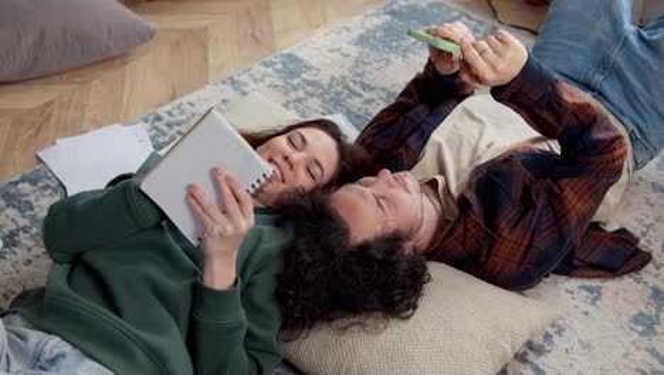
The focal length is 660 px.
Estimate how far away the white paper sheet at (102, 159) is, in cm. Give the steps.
Opposite edges: (51, 171), (152, 142)
Actual size ≈ 23.8 cm
Size in the image = √((152 - 51)² + (171 - 142)²) = 105 px
Distance from the camera = focal length · actual size / size in the image = 660 · 23.8 / 105 = 149.6 cm
